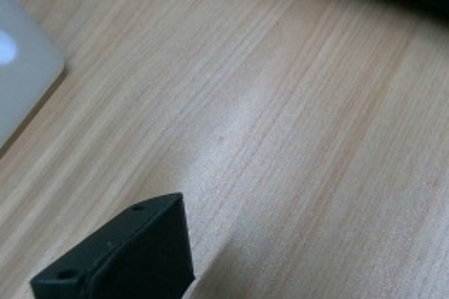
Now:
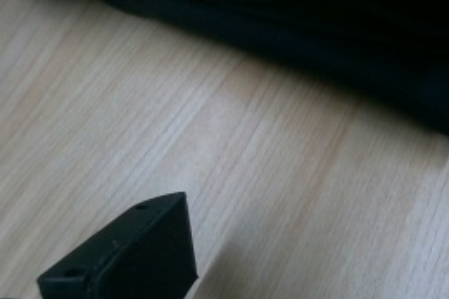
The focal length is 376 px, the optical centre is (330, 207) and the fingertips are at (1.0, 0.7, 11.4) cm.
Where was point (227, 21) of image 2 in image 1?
out of view
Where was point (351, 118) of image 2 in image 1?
[413, 33]
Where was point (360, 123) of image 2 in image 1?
[421, 37]
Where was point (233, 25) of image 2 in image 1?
out of view
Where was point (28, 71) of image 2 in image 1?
out of view
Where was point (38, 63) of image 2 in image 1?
out of view
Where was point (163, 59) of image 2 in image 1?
out of view
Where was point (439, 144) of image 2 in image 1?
out of view
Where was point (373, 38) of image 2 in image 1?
out of view
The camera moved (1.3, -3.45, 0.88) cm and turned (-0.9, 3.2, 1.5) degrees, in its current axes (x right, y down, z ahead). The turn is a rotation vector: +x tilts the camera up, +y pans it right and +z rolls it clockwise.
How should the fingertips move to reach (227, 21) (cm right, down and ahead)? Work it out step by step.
In image 1: out of view, so can't triangulate
Depth: about 12.1 cm
Right of the camera = (x - centre x) * depth / focal length = (227 - 330) * 12.1 / 376 = -3.3 cm
Down from the camera = (y - centre y) * depth / focal length = (21 - 207) * 12.1 / 376 = -6.0 cm
From the fingertips = (right, down, depth) - fingertips = (-3.3, -6.0, 12.1) - (1.0, 0.7, 11.4) = (-4.3, -6.7, 0.7) cm
Between the fingers? no
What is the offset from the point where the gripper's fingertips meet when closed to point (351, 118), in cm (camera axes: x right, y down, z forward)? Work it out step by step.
In image 1: (413, 33)
Lens distortion: small
With the camera's turn undone = (413, 33) rotated by (0.9, -3.2, -1.5) degrees = (387, 26)
Parallax in y = 26 - 118 = -92 px
Pixels from centre = 26 - 207 = -181 px
Depth = (focal length * move down - pixels from centre * move ahead) / parallax = (376 * (-3.45) - (-181) * 0.88) / (-92) = (-1297.2 - (-159.28)) / (-92) = -1137.92 / (-92) = 12.4 cm
Right of the camera = (x - centre x) * depth / focal length = (351 - 330) * 12.4 / 376 = 0.7 cm
Down from the camera = (y - centre y) * depth / focal length = (118 - 207) * 12.4 / 376 = -2.9 cm
From the fingertips = (right, down, depth) - fingertips = (0.7, -2.9, 12.4) - (1.0, 0.7, 11.4) = (-0.3, -3.6, 1.0) cm
Between the fingers? no
